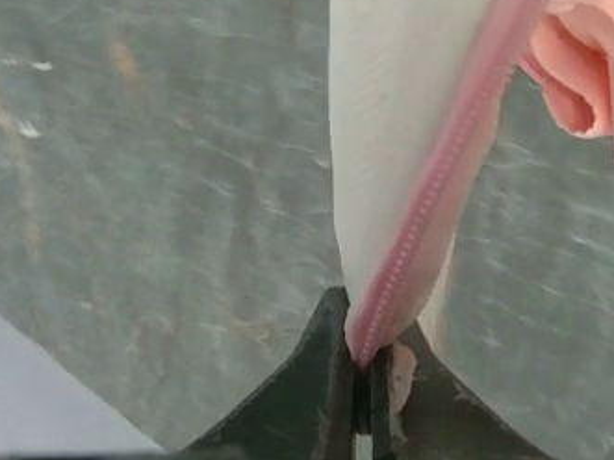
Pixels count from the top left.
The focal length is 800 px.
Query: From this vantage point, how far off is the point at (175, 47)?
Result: The distance from the camera to the point at (175, 47) is 13.2 inches.
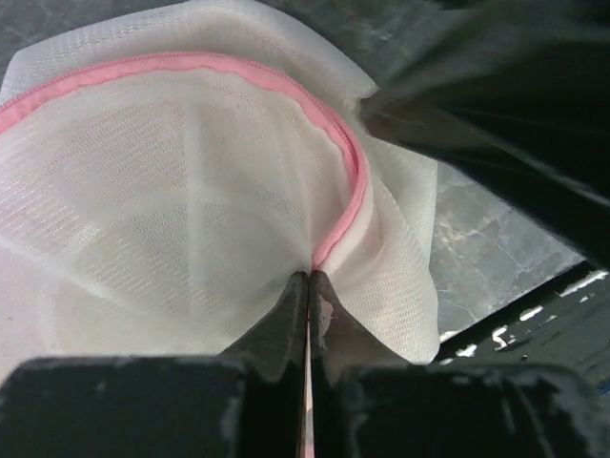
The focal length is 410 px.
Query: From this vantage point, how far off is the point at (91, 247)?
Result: The distance from the camera to the point at (91, 247) is 5.3 inches.
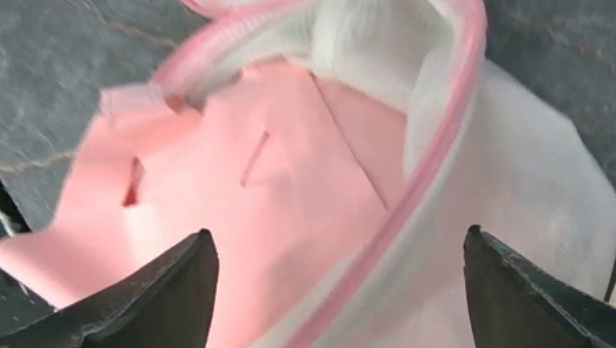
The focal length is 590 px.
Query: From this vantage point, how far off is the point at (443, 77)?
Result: The distance from the camera to the point at (443, 77) is 6.7 inches.
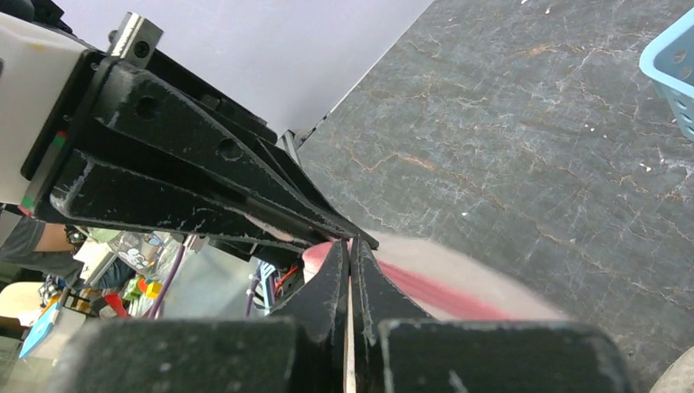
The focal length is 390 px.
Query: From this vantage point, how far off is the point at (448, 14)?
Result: The distance from the camera to the point at (448, 14) is 22.7 inches.
